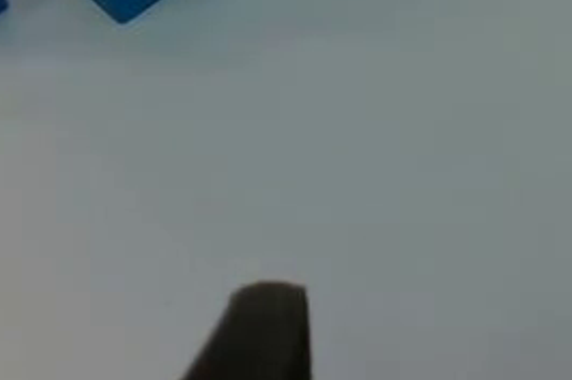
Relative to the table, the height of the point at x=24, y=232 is 0.0 cm.
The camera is 38.4 cm above the table.
